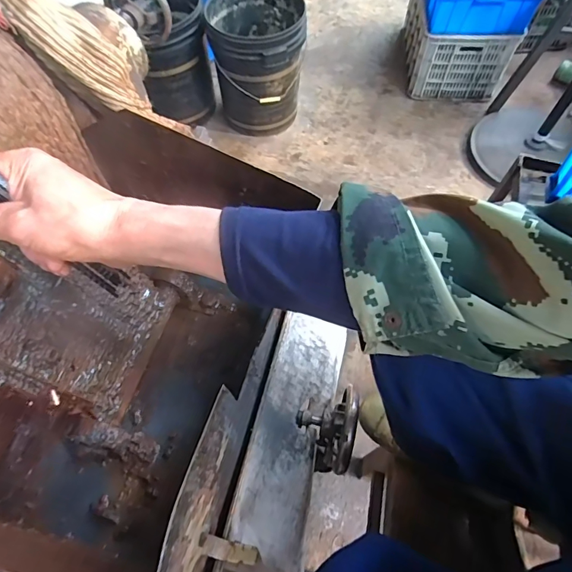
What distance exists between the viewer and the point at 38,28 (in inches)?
15.82

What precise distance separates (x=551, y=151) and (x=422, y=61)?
2.019ft

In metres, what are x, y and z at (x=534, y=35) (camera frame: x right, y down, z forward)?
(1.142, -1.155, 1.937)

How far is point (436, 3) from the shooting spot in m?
1.46

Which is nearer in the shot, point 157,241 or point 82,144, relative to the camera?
point 157,241

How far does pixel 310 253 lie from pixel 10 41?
0.39 metres

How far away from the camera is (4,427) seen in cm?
45.6

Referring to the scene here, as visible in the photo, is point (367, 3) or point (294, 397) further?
point (367, 3)

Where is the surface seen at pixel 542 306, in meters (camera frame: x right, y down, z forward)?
(0.139, 0.011, 0.230)

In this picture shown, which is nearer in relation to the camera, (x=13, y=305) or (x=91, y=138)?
(x=13, y=305)

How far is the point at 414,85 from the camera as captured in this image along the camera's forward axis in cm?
181.7

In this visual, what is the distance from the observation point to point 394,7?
94.53 inches

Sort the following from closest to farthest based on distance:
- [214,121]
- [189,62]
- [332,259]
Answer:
[332,259]
[189,62]
[214,121]

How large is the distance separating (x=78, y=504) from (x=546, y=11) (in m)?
2.39

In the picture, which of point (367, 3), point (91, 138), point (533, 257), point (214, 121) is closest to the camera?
point (533, 257)

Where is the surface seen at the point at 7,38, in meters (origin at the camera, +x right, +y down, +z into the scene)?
(-0.279, -0.248, 0.395)

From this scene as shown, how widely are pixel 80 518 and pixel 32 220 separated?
0.37 meters

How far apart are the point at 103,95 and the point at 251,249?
33.0cm

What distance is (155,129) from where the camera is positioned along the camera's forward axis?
44.5cm

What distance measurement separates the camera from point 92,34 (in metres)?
0.43

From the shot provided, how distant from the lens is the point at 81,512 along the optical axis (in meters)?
0.46

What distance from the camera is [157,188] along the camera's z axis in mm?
524

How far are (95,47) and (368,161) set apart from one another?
55.06 inches
